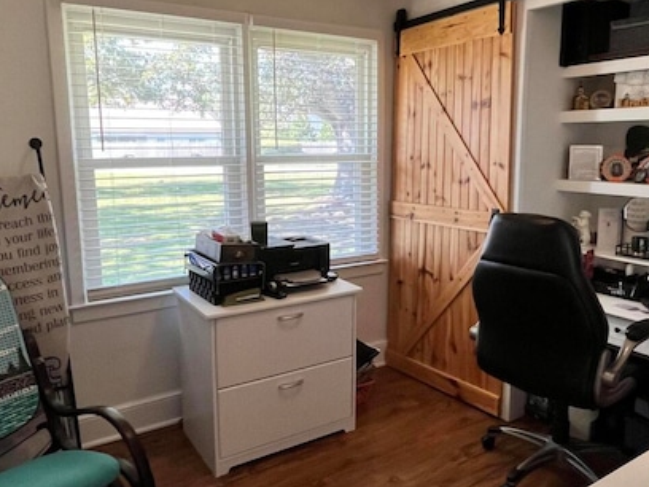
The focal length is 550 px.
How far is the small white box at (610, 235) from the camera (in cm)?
271.4
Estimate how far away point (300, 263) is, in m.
2.764
